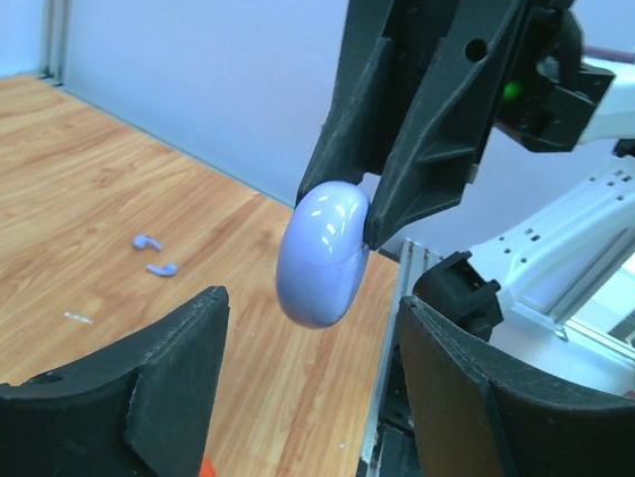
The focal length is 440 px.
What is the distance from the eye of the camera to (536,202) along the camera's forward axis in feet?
2.373

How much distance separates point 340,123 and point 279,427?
32.5 centimetres

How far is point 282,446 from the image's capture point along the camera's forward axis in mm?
387

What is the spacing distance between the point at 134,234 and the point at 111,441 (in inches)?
19.75

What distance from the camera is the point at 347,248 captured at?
130 millimetres

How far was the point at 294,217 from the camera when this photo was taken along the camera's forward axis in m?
0.135

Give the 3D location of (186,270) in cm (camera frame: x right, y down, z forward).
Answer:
(-15.4, 3.8, 51.9)

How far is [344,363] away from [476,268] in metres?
0.178

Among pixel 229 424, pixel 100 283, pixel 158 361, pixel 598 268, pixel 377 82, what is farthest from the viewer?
pixel 598 268

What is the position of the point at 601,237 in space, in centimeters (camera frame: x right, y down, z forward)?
(27.8, -0.1, 43.3)

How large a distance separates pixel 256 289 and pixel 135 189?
229mm

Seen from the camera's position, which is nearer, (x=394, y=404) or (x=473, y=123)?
(x=473, y=123)

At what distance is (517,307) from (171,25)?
759mm

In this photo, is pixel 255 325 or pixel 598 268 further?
pixel 598 268

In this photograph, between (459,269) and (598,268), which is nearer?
(459,269)

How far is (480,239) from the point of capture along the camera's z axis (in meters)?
0.775

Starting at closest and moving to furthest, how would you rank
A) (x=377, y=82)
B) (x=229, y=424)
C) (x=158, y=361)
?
(x=158, y=361)
(x=377, y=82)
(x=229, y=424)

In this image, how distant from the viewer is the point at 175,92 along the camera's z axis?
2.619 feet

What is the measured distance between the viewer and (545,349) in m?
0.695

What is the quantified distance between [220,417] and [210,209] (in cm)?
33.0

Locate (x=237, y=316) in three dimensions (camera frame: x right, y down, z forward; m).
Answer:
(-0.089, 0.087, 0.492)

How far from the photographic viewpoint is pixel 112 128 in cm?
71.5

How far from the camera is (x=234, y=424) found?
1.266 ft
